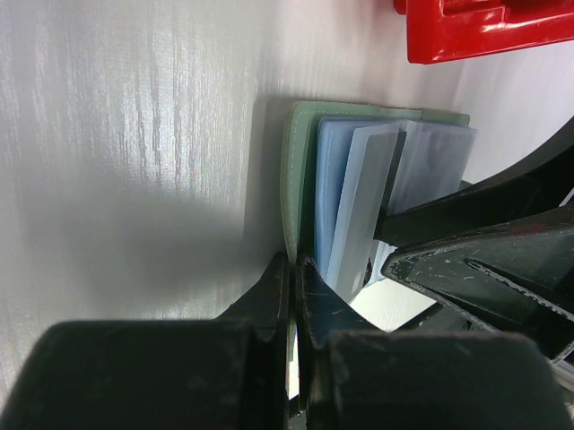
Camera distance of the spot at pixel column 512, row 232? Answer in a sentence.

The spot at pixel column 512, row 232 has a depth from the camera of 0.142 metres.

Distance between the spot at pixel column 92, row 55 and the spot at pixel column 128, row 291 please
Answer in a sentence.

From the spot at pixel column 92, row 55 to the spot at pixel column 128, row 291 it is 0.067 metres.

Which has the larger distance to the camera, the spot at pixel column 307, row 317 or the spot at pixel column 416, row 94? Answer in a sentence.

When the spot at pixel column 307, row 317 and the spot at pixel column 416, row 94 are compared by camera distance, the farther is the spot at pixel column 416, row 94.

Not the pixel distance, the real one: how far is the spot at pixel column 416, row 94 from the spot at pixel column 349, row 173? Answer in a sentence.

The distance of the spot at pixel column 416, row 94 from the spot at pixel column 349, row 173 is about 0.074 metres.

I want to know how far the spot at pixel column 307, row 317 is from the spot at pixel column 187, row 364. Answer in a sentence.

As the crow flies, the spot at pixel column 307, row 317 to the spot at pixel column 187, row 364 is 0.051 metres.

